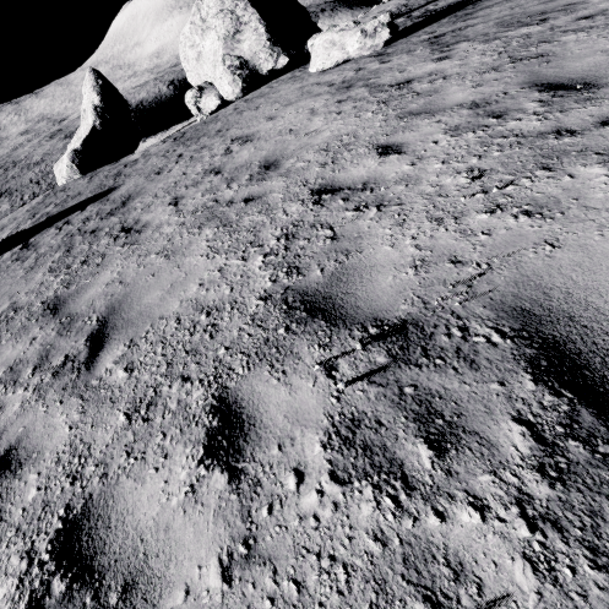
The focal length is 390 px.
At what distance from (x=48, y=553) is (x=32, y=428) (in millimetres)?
1368

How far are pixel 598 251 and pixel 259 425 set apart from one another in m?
2.32

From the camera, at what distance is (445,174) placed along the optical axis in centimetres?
394

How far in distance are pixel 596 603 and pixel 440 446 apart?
0.71 meters

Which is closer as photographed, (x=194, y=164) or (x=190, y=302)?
(x=190, y=302)

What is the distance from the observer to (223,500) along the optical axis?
211cm

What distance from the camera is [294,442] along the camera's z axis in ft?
7.30

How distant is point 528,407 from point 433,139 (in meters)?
3.78

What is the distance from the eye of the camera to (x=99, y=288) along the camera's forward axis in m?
5.16

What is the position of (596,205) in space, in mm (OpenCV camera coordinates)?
(1991, -690, 2790)

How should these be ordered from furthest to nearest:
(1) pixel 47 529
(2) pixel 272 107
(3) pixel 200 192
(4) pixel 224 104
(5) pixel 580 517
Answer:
1. (4) pixel 224 104
2. (2) pixel 272 107
3. (3) pixel 200 192
4. (1) pixel 47 529
5. (5) pixel 580 517

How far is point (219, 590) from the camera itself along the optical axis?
5.85 ft

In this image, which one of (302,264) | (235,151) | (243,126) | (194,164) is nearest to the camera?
(302,264)

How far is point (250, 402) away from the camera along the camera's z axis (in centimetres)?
257

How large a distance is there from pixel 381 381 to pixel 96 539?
186 cm

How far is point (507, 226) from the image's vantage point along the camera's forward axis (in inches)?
117

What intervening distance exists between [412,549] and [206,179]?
7.24 m

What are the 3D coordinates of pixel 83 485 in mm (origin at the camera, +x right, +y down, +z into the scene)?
(-1461, 1190, 2545)

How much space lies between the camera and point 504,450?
6.00 feet

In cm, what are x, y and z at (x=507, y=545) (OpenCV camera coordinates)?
(77, 91, 157)

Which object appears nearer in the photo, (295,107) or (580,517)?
(580,517)

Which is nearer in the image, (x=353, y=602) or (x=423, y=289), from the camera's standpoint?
(x=353, y=602)

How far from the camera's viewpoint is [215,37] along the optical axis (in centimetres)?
1935
